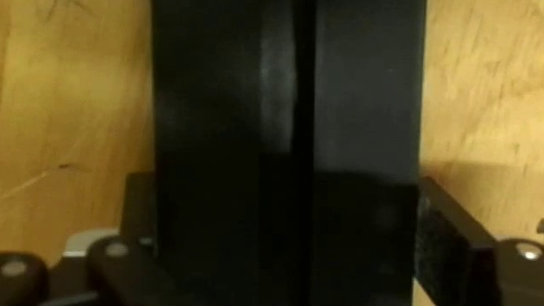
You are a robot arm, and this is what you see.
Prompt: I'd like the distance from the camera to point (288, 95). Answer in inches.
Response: roughly 6.1 inches

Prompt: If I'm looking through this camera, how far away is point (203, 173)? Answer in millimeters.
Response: roughly 143 millimeters

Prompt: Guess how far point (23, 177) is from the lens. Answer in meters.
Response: roughly 0.159 meters

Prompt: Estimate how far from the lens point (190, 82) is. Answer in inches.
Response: roughly 5.4 inches

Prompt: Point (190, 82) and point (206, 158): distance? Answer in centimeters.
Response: roughly 1.8 centimeters

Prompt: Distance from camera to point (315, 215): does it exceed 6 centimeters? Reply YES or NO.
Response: YES

